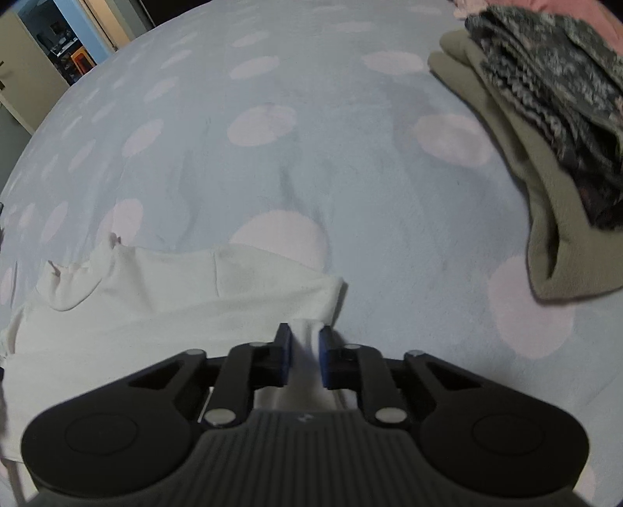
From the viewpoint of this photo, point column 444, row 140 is 21 cm away.
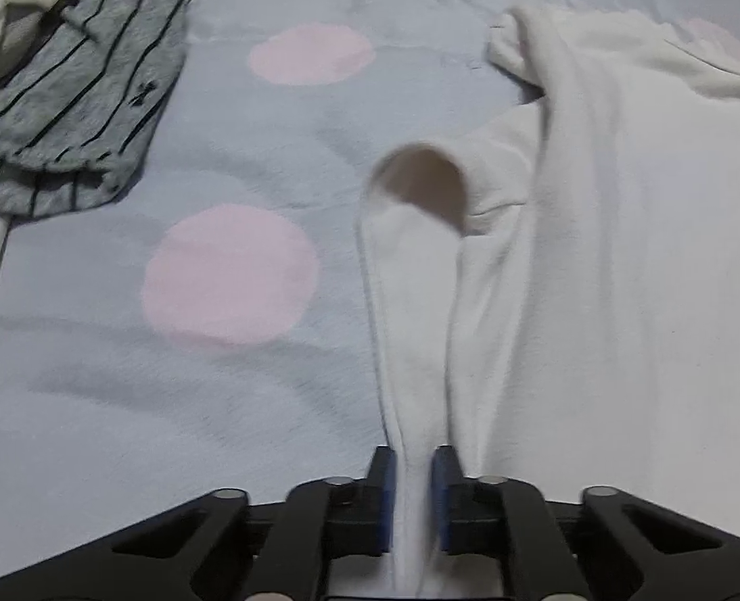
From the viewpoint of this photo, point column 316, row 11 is 29 cm away.
